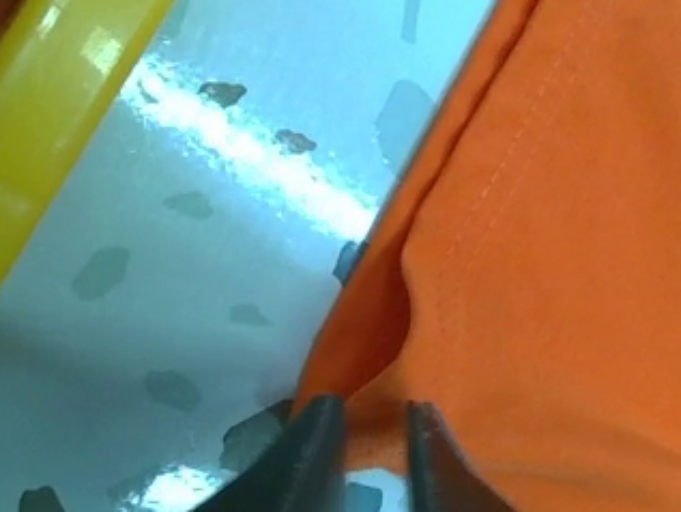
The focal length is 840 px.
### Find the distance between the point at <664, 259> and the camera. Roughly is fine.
About 21 cm.

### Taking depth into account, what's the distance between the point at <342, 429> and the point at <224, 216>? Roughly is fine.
About 5 cm.

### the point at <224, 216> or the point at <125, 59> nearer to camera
The point at <125, 59>.

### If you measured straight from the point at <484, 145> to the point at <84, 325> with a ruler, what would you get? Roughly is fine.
About 9 cm.

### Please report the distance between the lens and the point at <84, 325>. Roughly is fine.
About 15 cm.

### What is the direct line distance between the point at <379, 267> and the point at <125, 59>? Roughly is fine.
About 9 cm.

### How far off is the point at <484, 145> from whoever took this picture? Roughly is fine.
About 18 cm.

